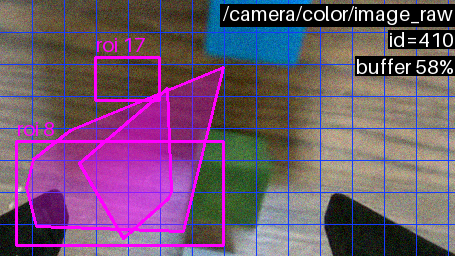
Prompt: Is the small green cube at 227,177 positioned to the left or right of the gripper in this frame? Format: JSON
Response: {"result": "right"}

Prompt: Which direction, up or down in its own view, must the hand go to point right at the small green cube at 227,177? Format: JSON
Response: {"result": "up"}

